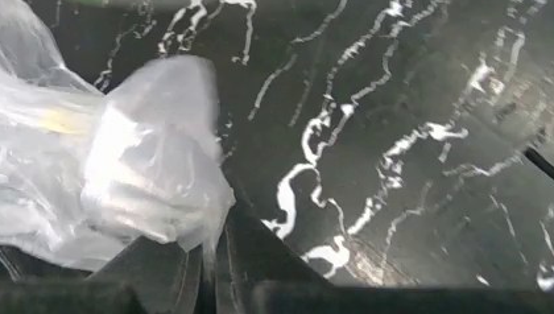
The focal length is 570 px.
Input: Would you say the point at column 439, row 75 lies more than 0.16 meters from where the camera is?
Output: Yes
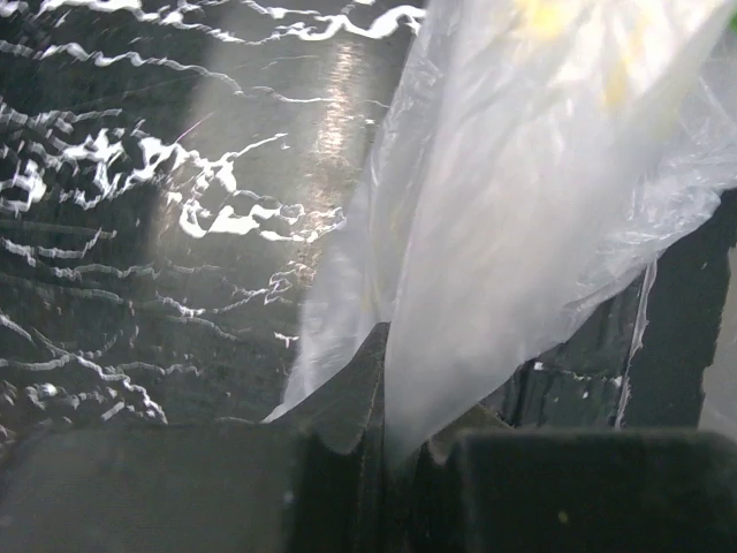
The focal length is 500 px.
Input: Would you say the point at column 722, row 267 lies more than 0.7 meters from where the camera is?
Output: No
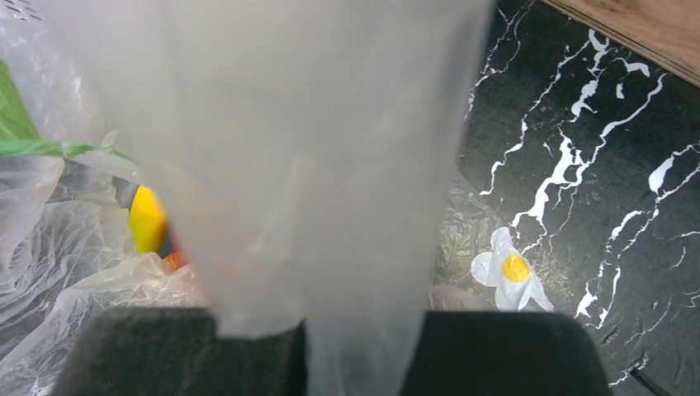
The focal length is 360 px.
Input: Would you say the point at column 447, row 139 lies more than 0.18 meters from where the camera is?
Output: Yes
